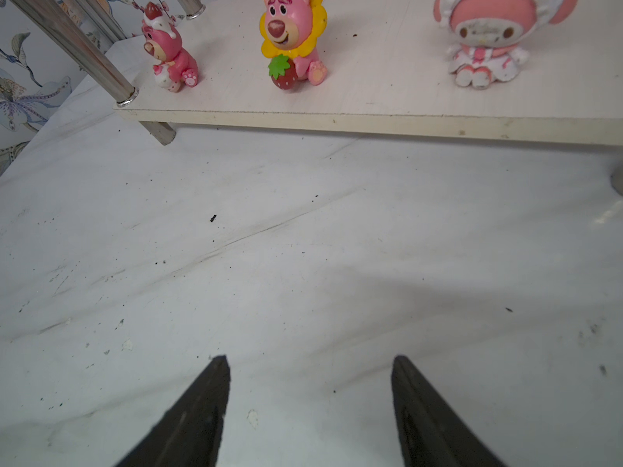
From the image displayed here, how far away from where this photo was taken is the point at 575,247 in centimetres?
16.4

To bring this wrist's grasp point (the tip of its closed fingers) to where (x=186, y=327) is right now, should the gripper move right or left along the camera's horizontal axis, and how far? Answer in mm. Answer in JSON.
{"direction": "left", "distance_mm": 104}

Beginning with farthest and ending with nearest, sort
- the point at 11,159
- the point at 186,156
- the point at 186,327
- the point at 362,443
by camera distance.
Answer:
the point at 11,159, the point at 186,156, the point at 186,327, the point at 362,443

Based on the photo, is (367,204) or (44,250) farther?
(44,250)

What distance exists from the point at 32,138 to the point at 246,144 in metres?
0.609

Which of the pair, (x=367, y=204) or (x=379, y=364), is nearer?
(x=379, y=364)

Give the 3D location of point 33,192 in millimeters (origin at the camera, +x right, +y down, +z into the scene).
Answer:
(-454, -62, 416)

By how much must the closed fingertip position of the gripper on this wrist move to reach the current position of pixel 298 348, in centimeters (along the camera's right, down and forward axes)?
(-0.8, 3.1, 9.4)

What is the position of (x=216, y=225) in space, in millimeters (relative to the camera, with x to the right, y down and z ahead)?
(-96, -8, 263)

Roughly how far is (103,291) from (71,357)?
0.059 m

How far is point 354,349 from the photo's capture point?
179mm

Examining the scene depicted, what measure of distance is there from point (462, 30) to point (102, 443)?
0.353m

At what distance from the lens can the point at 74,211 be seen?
355 millimetres

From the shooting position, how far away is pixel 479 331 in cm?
16.2

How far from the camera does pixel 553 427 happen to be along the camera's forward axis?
13.7 centimetres

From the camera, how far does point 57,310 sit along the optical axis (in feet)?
0.926

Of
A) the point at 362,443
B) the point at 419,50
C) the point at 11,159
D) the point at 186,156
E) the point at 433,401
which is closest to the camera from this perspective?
the point at 433,401

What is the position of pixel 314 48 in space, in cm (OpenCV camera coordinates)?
(0.2, -12.2, 17.7)

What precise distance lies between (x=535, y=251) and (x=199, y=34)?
0.403 meters

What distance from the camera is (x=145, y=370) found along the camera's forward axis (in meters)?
0.220

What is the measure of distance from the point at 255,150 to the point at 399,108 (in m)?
0.174

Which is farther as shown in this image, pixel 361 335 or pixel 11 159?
pixel 11 159

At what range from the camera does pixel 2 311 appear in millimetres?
312

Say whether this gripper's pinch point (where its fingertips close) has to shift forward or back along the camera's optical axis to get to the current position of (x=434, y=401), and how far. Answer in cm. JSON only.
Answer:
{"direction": "back", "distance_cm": 2.4}

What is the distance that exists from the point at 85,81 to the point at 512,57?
2.595ft

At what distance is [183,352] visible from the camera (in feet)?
0.710

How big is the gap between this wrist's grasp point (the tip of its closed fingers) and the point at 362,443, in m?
0.097
